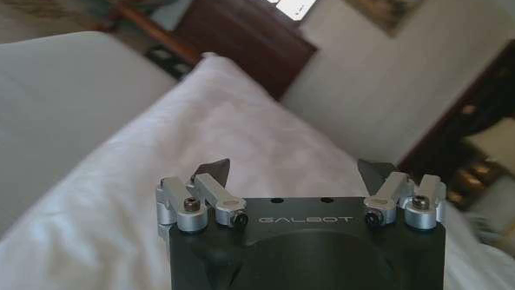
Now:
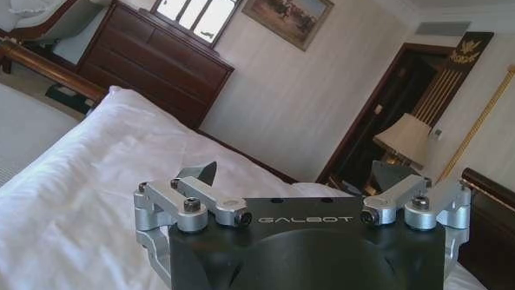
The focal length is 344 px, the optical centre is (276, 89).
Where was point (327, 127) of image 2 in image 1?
[408, 121]
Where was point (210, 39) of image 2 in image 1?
[296, 17]
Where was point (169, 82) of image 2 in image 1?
[254, 55]
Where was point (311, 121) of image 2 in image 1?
[390, 113]
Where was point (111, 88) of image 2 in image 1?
[205, 54]
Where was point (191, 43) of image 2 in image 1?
[277, 20]
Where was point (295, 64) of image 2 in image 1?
[382, 51]
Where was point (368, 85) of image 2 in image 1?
[460, 82]
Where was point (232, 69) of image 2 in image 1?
[315, 49]
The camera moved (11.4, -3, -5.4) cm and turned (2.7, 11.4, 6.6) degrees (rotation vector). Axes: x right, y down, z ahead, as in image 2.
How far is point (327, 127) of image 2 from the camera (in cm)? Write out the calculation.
Match in image 1: (408, 121)
Lens distortion: small
Without the rotation = (408, 121) rotated by (-2.7, -11.4, -6.6) degrees = (338, 124)
Parallax in x = 338 − 327 = 11 px
Pixels from centre = 338 − 276 = 62 px
Depth = (focal length × move right − pixels from centre × move ahead) / parallax = (344 × 11.4 − 62 × (-5.4)) / 11 = (3921.6 − (-334.8)) / 11 = 4256.4 / 11 = 386.9 cm
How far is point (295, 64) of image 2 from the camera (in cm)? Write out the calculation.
Match in image 1: (382, 51)
Lens distortion: small
Without the rotation = (382, 51) rotated by (-2.7, -11.4, -6.6) degrees = (306, 61)
Parallax in x = 306 − 295 = 11 px
Pixels from centre = 306 − 276 = 30 px
Depth = (focal length × move right − pixels from centre × move ahead) / parallax = (344 × 11.4 − 30 × (-5.4)) / 11 = (3921.6 − (-162)) / 11 = 4083.6 / 11 = 371.2 cm
